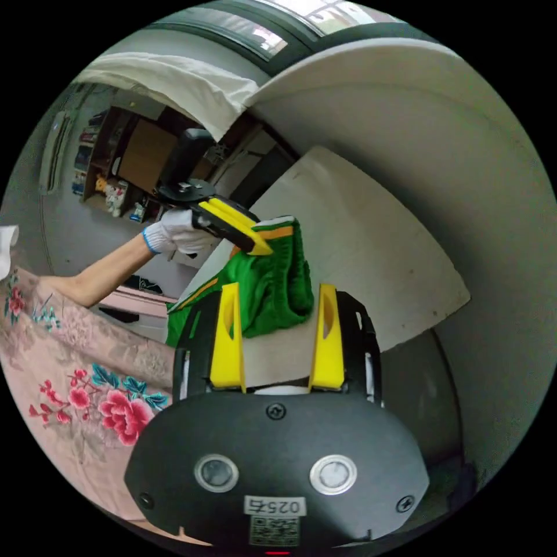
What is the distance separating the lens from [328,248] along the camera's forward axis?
228 mm

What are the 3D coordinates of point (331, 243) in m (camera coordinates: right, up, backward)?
(0.074, 0.059, -0.227)

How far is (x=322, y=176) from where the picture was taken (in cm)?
27.0

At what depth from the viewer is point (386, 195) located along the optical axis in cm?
17.9

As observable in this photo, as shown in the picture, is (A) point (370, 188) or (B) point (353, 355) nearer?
(B) point (353, 355)

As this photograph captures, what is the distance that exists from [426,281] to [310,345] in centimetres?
16.3

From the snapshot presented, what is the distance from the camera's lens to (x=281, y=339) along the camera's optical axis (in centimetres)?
24.5

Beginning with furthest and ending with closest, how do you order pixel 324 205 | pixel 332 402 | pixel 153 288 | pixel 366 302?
1. pixel 153 288
2. pixel 324 205
3. pixel 366 302
4. pixel 332 402

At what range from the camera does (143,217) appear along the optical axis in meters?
1.128

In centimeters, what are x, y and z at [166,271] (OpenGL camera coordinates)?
(-165.4, 17.9, -205.0)

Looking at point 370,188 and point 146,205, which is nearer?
point 370,188

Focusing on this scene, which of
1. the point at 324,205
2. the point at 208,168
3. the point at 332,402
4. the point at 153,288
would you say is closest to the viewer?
the point at 332,402

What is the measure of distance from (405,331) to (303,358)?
0.444ft

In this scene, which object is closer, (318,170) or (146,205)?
(318,170)

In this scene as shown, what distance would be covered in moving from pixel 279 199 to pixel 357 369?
0.361m

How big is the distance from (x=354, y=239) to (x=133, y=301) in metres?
3.738

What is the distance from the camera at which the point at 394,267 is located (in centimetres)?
16.0

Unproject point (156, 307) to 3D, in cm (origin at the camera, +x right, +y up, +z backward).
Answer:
(-253.2, -47.2, -276.4)

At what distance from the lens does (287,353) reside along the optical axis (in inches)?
9.11

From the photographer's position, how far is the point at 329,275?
217 mm

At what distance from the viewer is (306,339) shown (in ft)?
0.712

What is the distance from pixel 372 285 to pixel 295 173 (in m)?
0.308

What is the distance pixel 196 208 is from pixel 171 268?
2378mm
